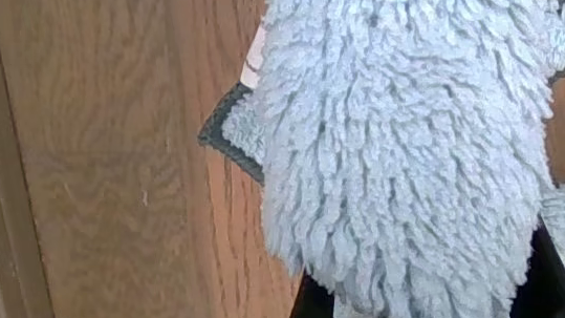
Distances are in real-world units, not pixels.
Between pixel <72, 152> and pixel <63, 237>, the distance is 2.9 inches.
In this image, the depth of pixel <110, 270> is roughly 21.8 inches.
From where the picture was taken, pixel <72, 152> is about 20.2 inches away.
Pixel <187, 84> has a depth from the camera of 19.0 inches.
The camera is separated from pixel <261, 283> by 21.5 inches.
The z-distance from the camera to pixel <182, 83> is 19.0 inches.
The vector from pixel <261, 283> to pixel <124, 153> has a length of 5.7 inches.
The depth of pixel <63, 237> is 21.4 inches.
